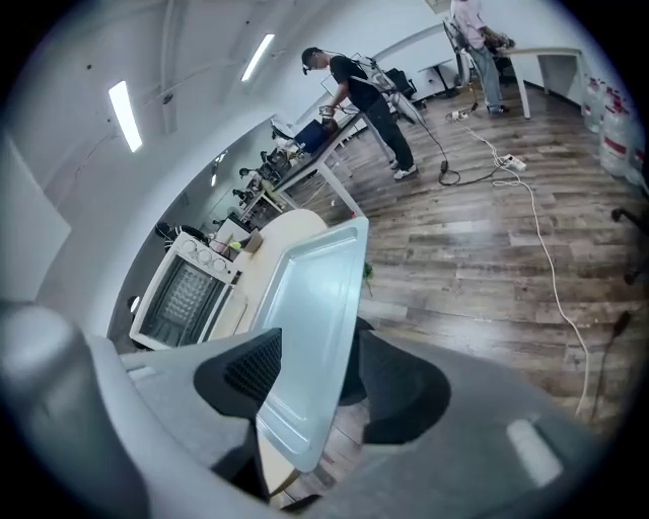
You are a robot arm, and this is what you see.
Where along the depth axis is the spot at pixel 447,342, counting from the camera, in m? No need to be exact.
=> 0.55
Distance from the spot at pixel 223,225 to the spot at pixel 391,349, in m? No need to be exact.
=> 3.88
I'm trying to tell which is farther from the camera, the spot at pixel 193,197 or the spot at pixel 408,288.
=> spot at pixel 193,197
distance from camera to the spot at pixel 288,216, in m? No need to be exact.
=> 0.55
